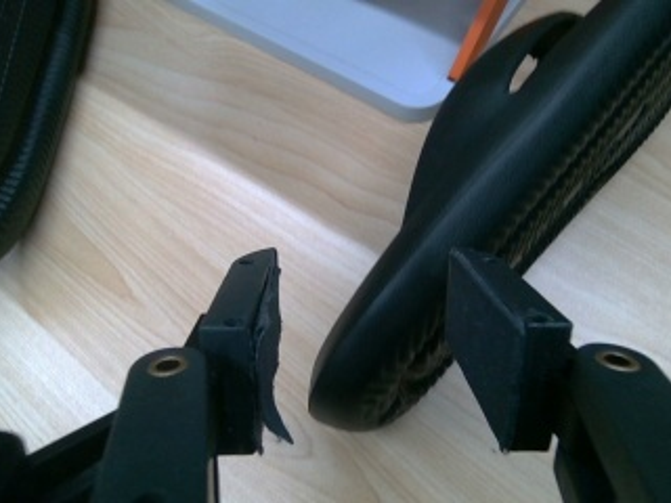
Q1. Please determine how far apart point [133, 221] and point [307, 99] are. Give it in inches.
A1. approx. 4.9 inches

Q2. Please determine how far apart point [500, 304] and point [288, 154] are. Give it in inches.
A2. approx. 8.0 inches

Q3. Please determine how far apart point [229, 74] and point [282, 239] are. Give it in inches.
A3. approx. 4.8 inches

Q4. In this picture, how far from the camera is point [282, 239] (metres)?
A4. approx. 0.242 metres

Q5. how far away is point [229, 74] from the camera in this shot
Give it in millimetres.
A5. approx. 288 millimetres

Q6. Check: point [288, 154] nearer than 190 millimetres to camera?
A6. no

